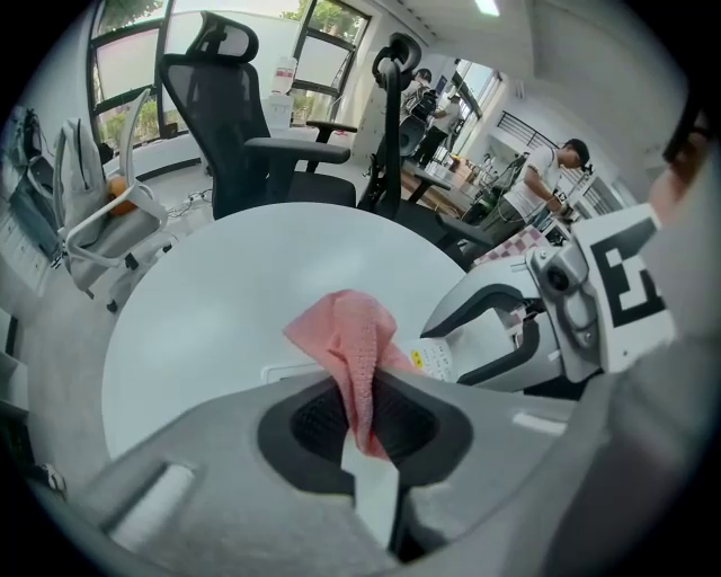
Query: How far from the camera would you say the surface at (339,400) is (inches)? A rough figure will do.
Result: 3 inches or so.
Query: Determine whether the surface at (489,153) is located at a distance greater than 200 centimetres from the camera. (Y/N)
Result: Y
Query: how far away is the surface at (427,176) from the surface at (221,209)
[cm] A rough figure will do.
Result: Roughly 101 centimetres in a straight line.
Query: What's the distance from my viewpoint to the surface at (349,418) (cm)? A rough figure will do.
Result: Estimated at 9 centimetres.
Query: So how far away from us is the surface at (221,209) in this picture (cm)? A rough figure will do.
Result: Looks like 47 centimetres.
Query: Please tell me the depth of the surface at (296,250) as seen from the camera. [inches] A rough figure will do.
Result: 8 inches or so.
